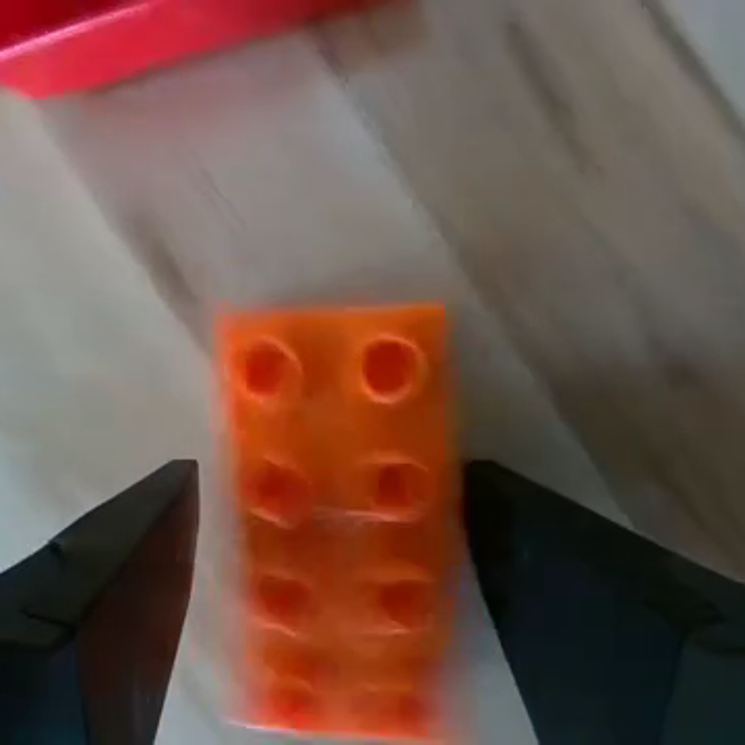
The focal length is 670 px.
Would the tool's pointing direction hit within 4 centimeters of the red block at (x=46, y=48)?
no

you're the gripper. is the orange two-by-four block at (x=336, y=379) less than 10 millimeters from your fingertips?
no

